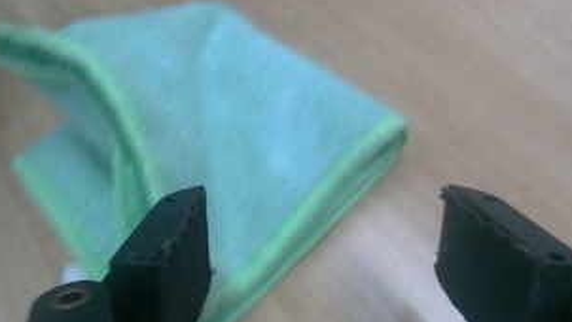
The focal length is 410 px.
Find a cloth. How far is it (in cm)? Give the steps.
Position in the image: (230, 124)
Opposite edges: (57, 230), (258, 29)
Size in pixels = √((258 - 57)² + (230 - 29)²) = 284 px
Real size ≈ 12.7 cm
Distance from the camera = focal length · real size / size in pixels = 410 · 12.7 / 284 = 18.3 cm
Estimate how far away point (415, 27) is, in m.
0.206
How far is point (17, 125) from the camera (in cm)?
21.7
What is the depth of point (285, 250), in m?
0.149
